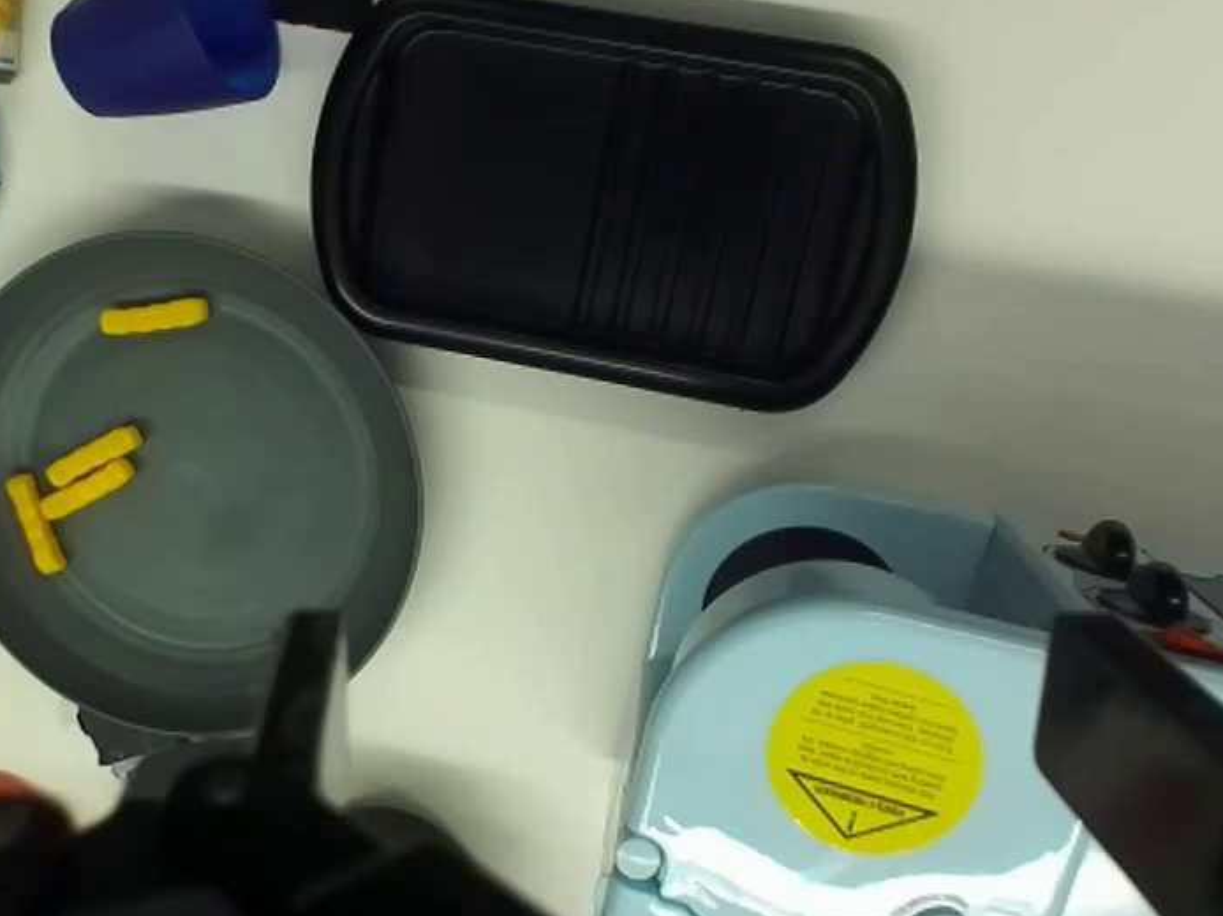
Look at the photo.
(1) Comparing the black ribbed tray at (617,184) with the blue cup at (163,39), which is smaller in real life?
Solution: The blue cup
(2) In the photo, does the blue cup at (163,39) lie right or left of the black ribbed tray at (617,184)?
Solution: Left
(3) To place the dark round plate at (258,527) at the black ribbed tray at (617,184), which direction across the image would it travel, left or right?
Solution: Right
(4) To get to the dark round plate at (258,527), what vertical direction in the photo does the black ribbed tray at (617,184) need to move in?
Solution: Down
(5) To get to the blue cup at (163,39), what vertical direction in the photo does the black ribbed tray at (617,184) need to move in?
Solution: Up
